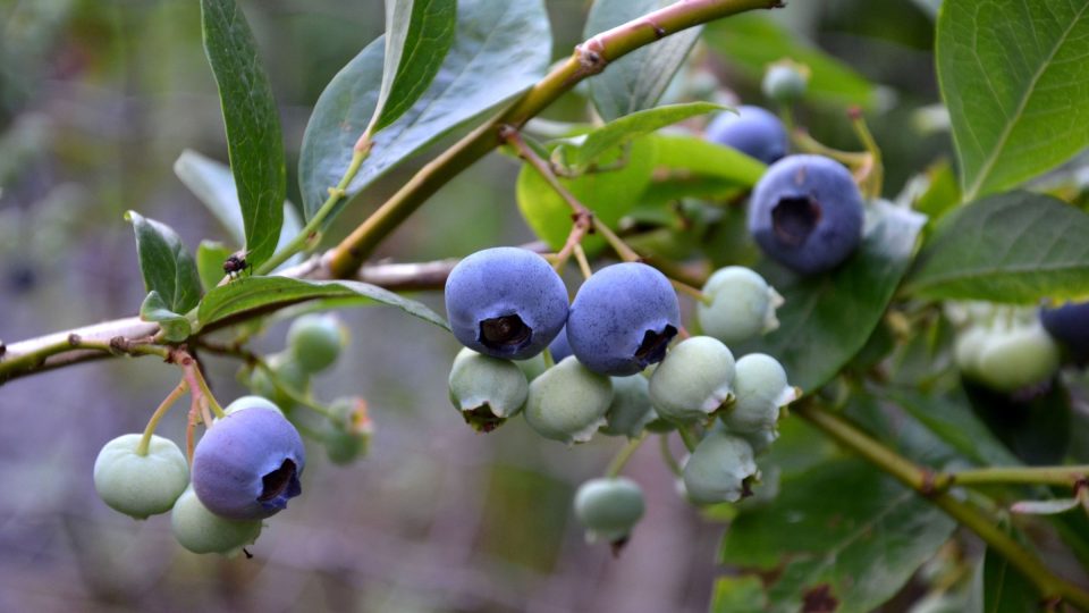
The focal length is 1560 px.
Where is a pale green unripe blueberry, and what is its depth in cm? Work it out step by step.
Position in the image: (141, 476)
Opposite edges: (94, 475), (188, 476)
Span in the image = √((188 - 94)² + (476 - 475)²) = 94 px
Real span ≈ 1.1 cm
Depth = focal length · real span / span in the image = 1560 · 1.1 / 94 = 18.3 cm
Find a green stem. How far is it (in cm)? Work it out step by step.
Position in the image: (318, 216)
Opposite edges: (267, 274), (369, 148)
Span in the image = √((369 - 267)² + (274 - 148)²) = 162 px
Real span ≈ 2.0 cm
Depth = focal length · real span / span in the image = 1560 · 2.0 / 162 = 19.3 cm
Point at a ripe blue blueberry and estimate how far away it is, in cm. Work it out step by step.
Position in the image: (506, 302)
Opposite edges: (446, 288), (566, 317)
Span in the image = √((566 - 446)² + (317 - 288)²) = 123 px
Real span ≈ 1.3 cm
Depth = focal length · real span / span in the image = 1560 · 1.3 / 123 = 16.5 cm
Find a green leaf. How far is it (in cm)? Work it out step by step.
Position in the image: (297, 293)
Opposite edges: (204, 297), (445, 320)
Span in the image = √((445 - 204)² + (320 - 297)²) = 242 px
Real span ≈ 2.7 cm
Depth = focal length · real span / span in the image = 1560 · 2.7 / 242 = 17.4 cm
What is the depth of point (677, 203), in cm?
24.7
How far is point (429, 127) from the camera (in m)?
0.195
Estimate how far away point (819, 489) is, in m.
0.242
